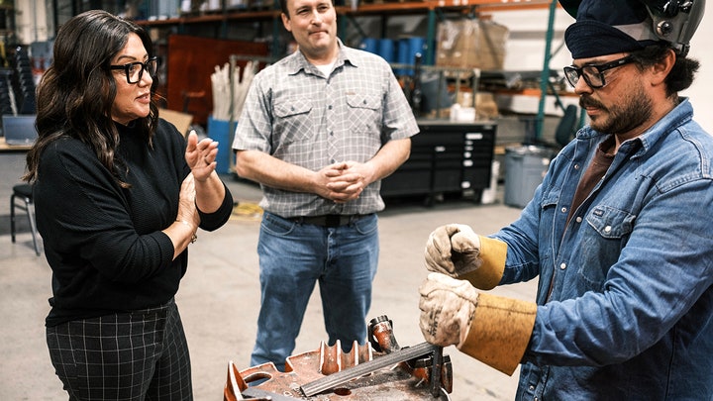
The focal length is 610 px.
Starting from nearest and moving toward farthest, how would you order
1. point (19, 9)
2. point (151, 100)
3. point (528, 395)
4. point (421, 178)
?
point (528, 395)
point (151, 100)
point (421, 178)
point (19, 9)

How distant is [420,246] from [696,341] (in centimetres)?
409

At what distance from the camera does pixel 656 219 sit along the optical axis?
107 cm

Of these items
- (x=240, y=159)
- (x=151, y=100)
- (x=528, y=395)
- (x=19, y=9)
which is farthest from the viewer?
(x=19, y=9)

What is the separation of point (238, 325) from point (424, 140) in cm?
347

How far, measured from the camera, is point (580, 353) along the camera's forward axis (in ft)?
3.52

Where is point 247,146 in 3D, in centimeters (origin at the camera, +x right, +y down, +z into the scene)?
(-40, -20, 224)

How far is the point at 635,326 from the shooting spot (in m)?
1.04

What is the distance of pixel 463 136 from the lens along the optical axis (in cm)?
675

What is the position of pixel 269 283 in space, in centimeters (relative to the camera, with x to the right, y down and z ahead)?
(-32, 31, 224)

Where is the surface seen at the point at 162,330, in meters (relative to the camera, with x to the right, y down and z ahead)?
(-0.53, 0.35, 1.65)

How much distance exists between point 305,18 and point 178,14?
407 inches

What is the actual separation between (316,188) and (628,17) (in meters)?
1.23

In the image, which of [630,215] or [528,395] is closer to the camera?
[630,215]

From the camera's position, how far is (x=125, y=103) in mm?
1585

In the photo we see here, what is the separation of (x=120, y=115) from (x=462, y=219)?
4955 mm

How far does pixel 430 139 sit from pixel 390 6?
2.61 m

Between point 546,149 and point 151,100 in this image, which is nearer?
point 151,100

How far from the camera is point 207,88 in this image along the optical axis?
9.38 m

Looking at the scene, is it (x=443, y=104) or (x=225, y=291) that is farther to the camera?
(x=443, y=104)

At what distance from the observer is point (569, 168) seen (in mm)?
1413

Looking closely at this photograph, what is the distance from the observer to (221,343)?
10.9 ft

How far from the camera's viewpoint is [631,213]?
1.13 m
